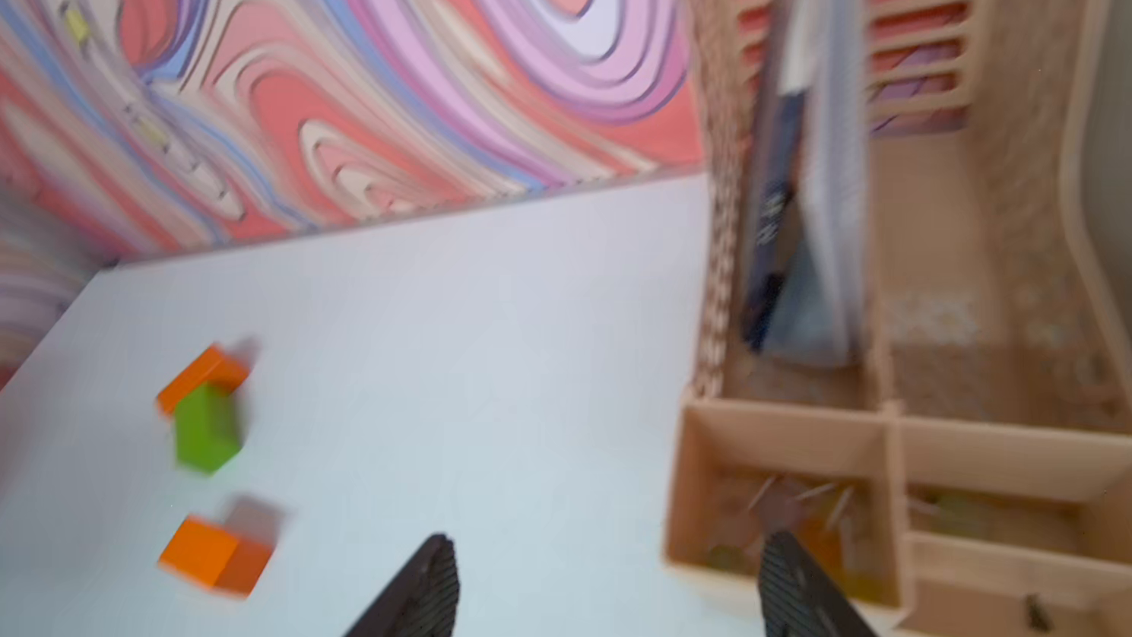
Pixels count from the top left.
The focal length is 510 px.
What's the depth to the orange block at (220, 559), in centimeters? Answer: It's 33 cm away.
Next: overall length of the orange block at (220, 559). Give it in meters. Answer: 0.06 m or so.
